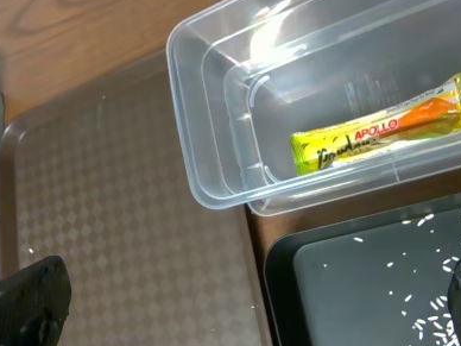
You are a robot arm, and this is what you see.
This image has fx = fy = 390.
1. Estimate the left/right move needed to align the gripper with the black tray near (x=343, y=326). I need it in cm.
Close to 6.6 cm to the right.
2. In camera terms, does the TCP go up or down to point at the black tray near (x=343, y=326)?
Move down in the image.
